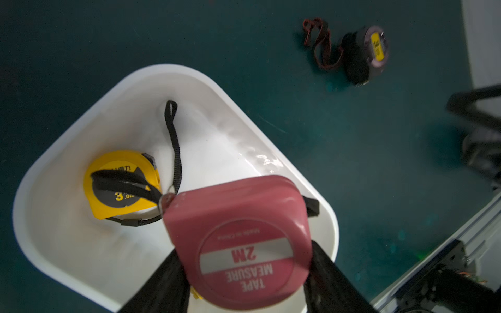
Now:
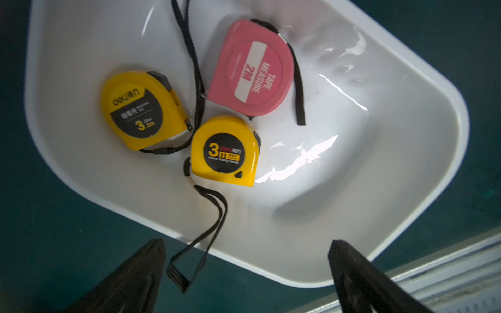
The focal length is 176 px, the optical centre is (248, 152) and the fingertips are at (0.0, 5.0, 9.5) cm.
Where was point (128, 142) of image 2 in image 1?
[96, 208]
